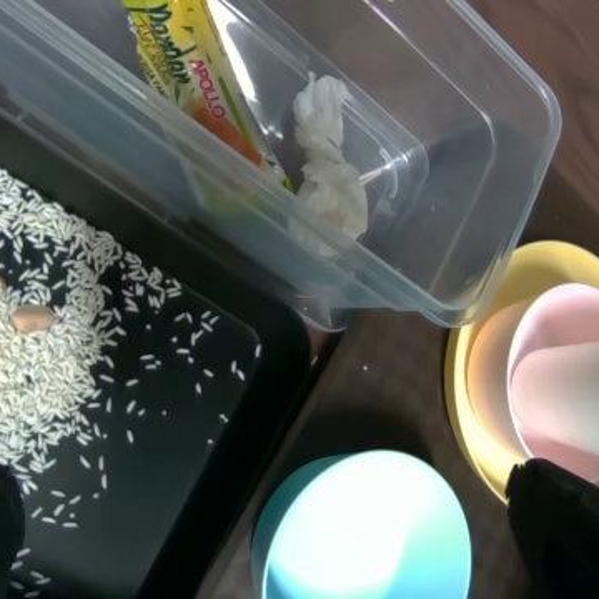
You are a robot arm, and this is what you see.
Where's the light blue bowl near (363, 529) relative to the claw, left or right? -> Right
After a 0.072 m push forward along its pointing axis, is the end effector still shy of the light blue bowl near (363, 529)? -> Yes
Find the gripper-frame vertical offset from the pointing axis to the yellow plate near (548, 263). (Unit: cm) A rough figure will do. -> Down by 7 cm
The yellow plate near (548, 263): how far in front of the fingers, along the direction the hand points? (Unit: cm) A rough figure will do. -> About 27 cm
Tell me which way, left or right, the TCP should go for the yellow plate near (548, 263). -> Right
